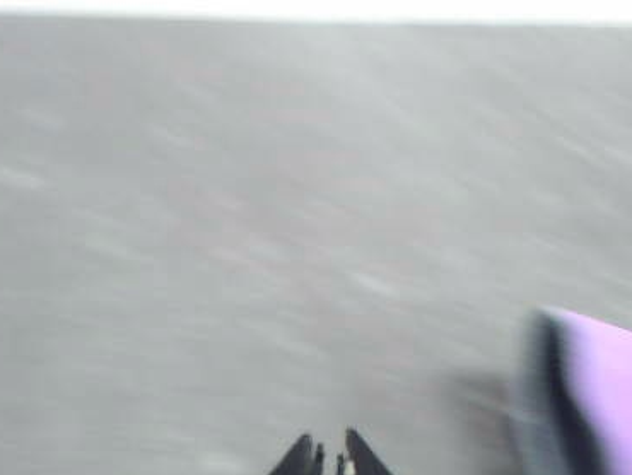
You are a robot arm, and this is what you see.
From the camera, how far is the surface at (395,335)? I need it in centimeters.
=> Around 38.4 centimeters.
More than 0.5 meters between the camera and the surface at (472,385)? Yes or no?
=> No.
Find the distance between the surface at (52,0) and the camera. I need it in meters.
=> Around 0.669 meters.
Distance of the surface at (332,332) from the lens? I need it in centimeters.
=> Around 38.1 centimeters.
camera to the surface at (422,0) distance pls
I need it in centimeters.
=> Around 76.4 centimeters.
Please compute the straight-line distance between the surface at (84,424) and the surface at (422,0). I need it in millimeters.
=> Around 578 millimeters.
